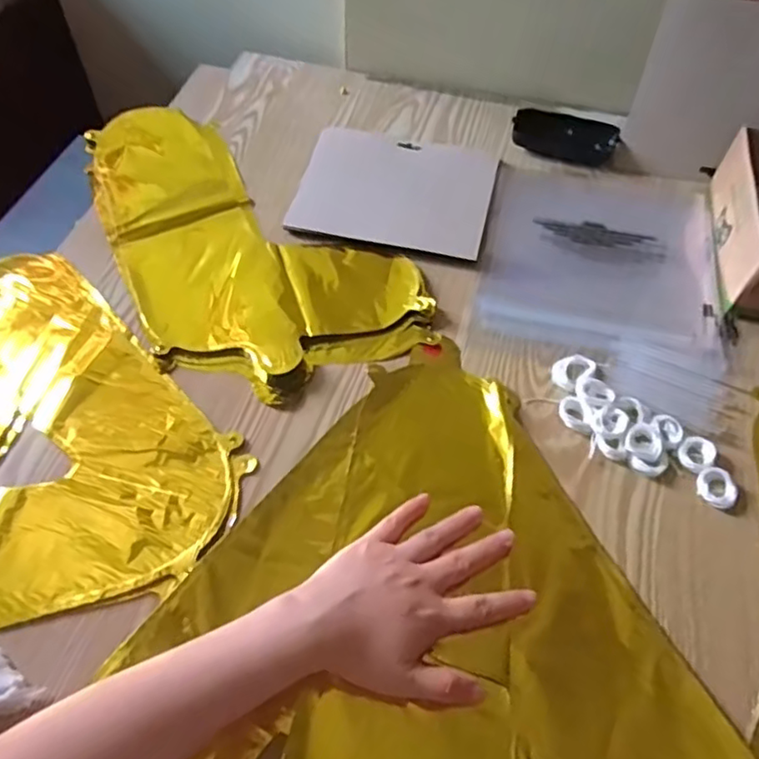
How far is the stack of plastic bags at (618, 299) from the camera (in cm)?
59.0
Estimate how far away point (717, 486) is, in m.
0.45
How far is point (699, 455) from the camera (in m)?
0.47
